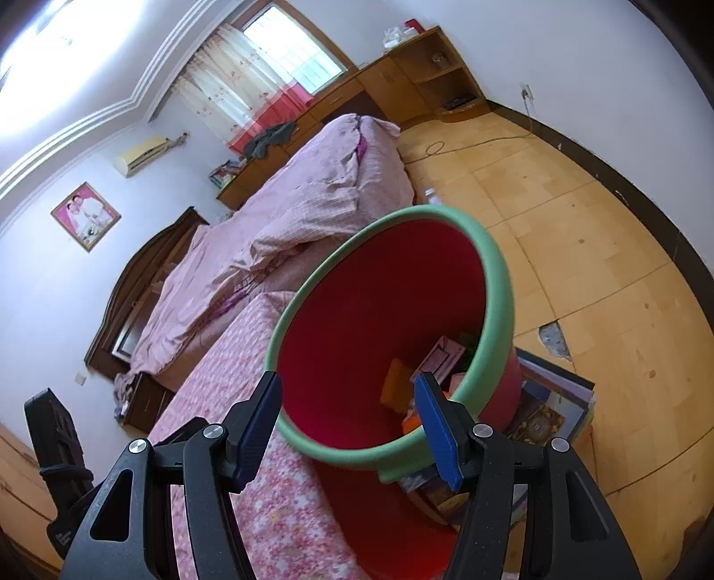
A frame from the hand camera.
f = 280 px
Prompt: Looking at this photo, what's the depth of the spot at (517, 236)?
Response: Approximately 85.9 centimeters

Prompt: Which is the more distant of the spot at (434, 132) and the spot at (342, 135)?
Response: The spot at (434, 132)

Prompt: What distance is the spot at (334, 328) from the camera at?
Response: Approximately 34.5 centimeters

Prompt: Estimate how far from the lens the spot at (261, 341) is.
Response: Approximately 37.0 centimeters

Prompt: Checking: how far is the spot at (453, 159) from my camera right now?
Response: Approximately 145.7 centimeters

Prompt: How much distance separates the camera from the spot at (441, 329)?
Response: Approximately 40.3 centimeters

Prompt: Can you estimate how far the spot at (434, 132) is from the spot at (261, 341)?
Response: Approximately 231.5 centimeters

